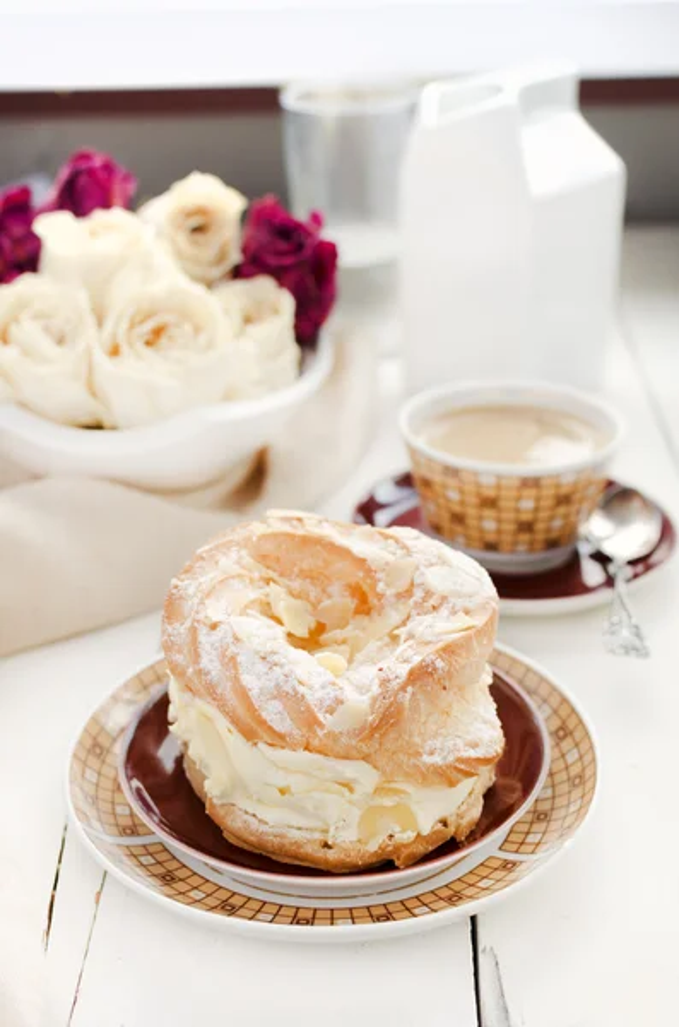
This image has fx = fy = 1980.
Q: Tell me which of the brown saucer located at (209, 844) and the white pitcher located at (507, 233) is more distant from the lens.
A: the white pitcher
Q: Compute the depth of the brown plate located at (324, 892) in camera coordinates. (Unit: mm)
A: 665 millimeters
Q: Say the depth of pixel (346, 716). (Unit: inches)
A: 25.9 inches
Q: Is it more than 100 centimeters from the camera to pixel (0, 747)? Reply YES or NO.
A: NO
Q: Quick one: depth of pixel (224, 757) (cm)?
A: 69.1 centimeters
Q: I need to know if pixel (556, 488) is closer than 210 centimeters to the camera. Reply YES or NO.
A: YES
